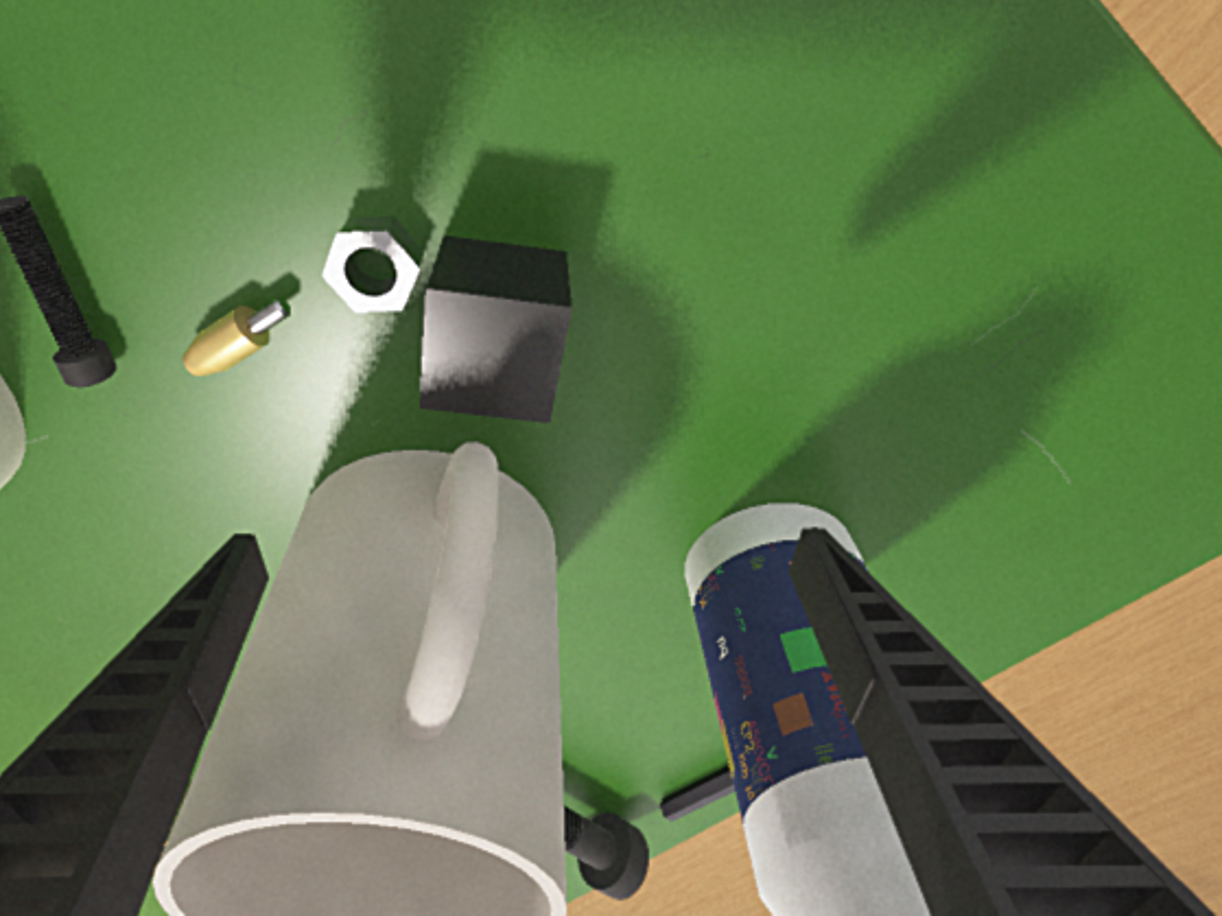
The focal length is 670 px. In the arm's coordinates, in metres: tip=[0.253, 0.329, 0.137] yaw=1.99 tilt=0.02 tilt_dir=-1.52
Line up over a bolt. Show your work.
Bolt: pixel (55, 296)
Going straight down, the gripper lands at: (531, 374)
Error right in the image: about -0.113 m
Error up in the image: about 0.029 m
Image right, in the arm's axes = (cos(yaw), sin(yaw)) = (cos(1.99), sin(1.99)) = (-0.407, 0.913)
Image up, in the arm's axes = (-sin(yaw), cos(yaw)) = (-0.913, -0.407)
Move = error right * image right + error up * image up = -0.113 * (-0.407, 0.913) + 0.029 * (-0.913, -0.407) = (0.020, -0.115) m
New position = tip + move = (0.253, 0.329) + (0.020, -0.115) = (0.273, 0.214) m
Length of the move = sqrt(0.020^2 + (-0.115)^2) = 0.117 m
Lined up before the move (within 0.02 m)? 0.117 >= 0.02, so no
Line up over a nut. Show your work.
Nut: pixel (361, 283)
Going straight down, the gripper lands at: (531, 374)
Error right in the image: about -0.040 m
Error up in the image: about 0.030 m
Image right, in the arm's axes = (cos(yaw), sin(yaw)) = (cos(1.99), sin(1.99)) = (-0.407, 0.913)
Image up, in the arm's axes = (-sin(yaw), cos(yaw)) = (-0.913, -0.407)
Move = error right * image right + error up * image up = -0.040 * (-0.407, 0.913) + 0.030 * (-0.913, -0.407) = (-0.011, -0.049) m
New position = tip + move = (0.253, 0.329) + (-0.011, -0.049) = (0.242, 0.280) m
Length of the move = sqrt((-0.011)^2 + (-0.049)^2) = 0.050 m
Lined up before the move (within 0.02 m)? 0.050 >= 0.02, so no
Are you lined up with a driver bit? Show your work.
Driver bit: pixel (698, 794)
Going straight down, the gripper lands at: (531, 374)
Error right in the image: about 0.071 m
Error up in the image: about -0.213 m
Image right, in the arm's axes = (cos(yaw), sin(yaw)) = (cos(1.99), sin(1.99)) = (-0.407, 0.913)
Image up, in the arm's axes = (-sin(yaw), cos(yaw)) = (-0.913, -0.407)
Move = error right * image right + error up * image up = 0.071 * (-0.407, 0.913) + (-0.213) * (-0.913, -0.407) = (0.166, 0.152) m
New position = tip + move = (0.253, 0.329) + (0.166, 0.152) = (0.419, 0.481) m
Length of the move = sqrt(0.166^2 + 0.152^2) = 0.225 m
Lined up (within 0.02 m)? 0.225 >= 0.02, so no
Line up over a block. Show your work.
Block: pixel (495, 329)
Going straight down, the gripper lands at: (531, 374)
Error right in the image: about -0.007 m
Error up in the image: about 0.031 m
Image right, in the arm's axes = (cos(yaw), sin(yaw)) = (cos(1.99), sin(1.99)) = (-0.407, 0.913)
Image up, in the arm's axes = (-sin(yaw), cos(yaw)) = (-0.913, -0.407)
Move = error right * image right + error up * image up = -0.007 * (-0.407, 0.913) + 0.031 * (-0.913, -0.407) = (-0.025, -0.019) m
New position = tip + move = (0.253, 0.329) + (-0.025, -0.019) = (0.228, 0.310) m
Length of the move = sqrt((-0.025)^2 + (-0.019)^2) = 0.031 m
Lined up before the move (within 0.02 m)? 0.031 >= 0.02, so no
